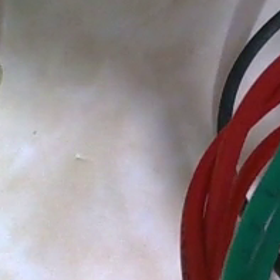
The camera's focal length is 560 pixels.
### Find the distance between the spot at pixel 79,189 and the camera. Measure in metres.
0.12

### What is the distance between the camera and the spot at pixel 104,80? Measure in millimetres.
129

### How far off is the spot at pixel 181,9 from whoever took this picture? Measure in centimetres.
13

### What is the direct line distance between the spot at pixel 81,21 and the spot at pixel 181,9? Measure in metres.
0.02

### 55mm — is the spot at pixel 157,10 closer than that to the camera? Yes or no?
no

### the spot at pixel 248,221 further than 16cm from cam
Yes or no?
no

